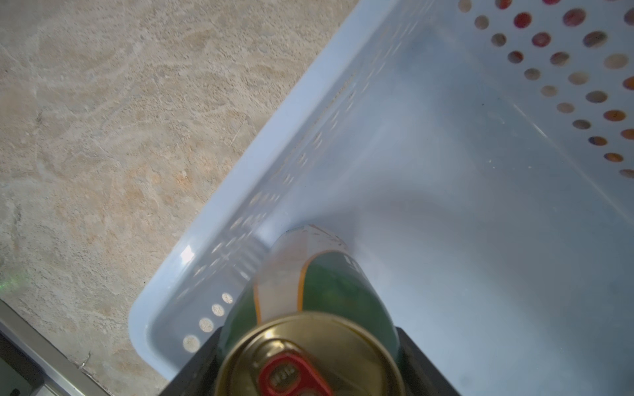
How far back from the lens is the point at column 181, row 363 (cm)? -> Approximately 10.7 centimetres
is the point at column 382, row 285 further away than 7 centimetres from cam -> Yes
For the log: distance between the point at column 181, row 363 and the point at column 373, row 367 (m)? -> Approximately 0.094 metres
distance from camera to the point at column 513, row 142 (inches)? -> Approximately 6.4 inches
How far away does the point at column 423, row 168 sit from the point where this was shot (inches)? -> Approximately 6.5 inches
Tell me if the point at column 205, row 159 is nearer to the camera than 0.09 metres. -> No
